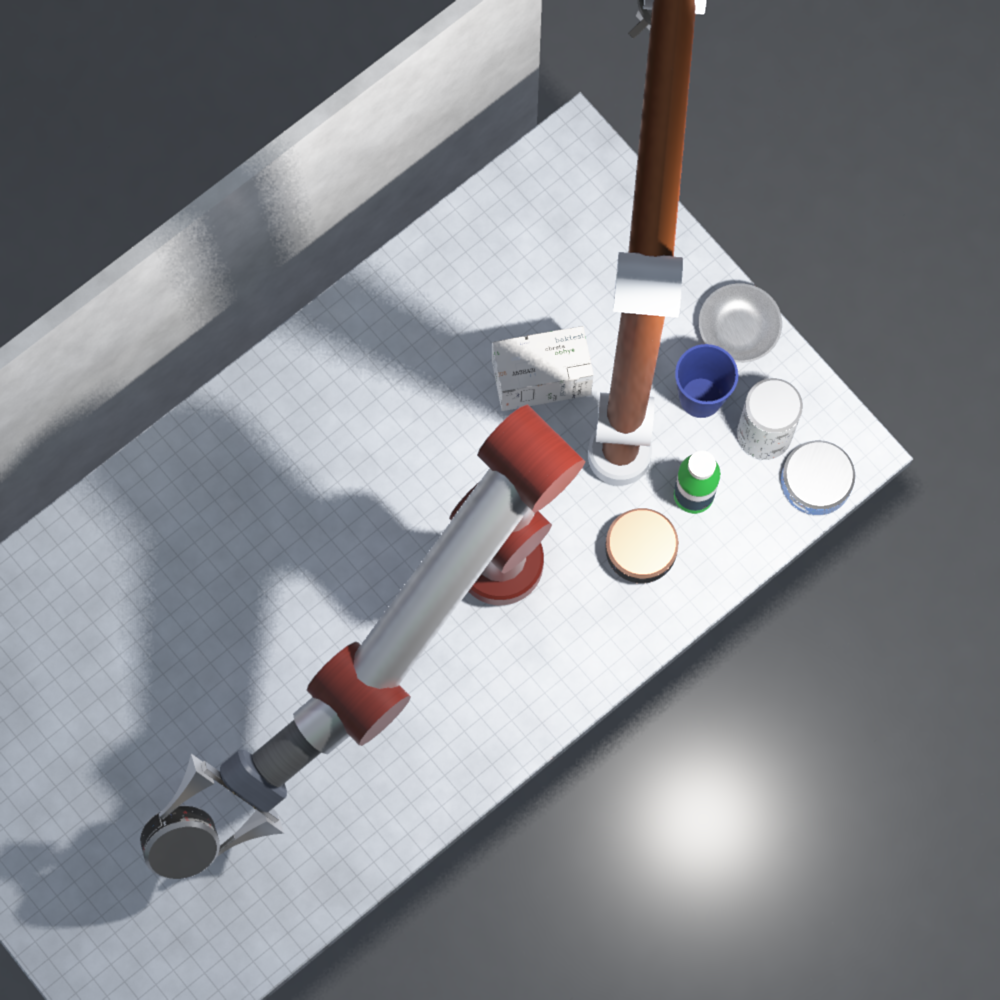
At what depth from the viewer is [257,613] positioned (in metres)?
3.205

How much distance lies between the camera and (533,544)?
3035mm

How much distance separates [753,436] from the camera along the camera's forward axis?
3182 millimetres

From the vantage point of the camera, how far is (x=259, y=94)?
13.323 feet

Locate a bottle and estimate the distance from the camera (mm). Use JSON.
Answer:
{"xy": [697, 482], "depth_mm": 3134}

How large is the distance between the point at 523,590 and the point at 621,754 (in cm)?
68.9

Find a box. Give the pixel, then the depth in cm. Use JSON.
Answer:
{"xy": [542, 368], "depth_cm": 320.2}

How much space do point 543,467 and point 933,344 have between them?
126.6 cm

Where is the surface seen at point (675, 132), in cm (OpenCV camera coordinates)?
(17.2, -36.1, 268.2)

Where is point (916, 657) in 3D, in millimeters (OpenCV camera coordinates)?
(585, 221, 3841)

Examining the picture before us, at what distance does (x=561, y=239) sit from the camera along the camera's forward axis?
130.99 inches

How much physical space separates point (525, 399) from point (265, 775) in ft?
1.853

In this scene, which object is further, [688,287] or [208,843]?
[688,287]

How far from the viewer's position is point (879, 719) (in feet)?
12.527

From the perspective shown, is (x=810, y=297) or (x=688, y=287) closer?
(x=688, y=287)

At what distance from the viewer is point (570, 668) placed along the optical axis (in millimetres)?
3189

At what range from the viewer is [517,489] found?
113.18 inches

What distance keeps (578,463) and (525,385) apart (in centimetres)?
33.9

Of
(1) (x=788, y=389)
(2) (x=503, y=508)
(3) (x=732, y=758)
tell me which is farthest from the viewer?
(3) (x=732, y=758)
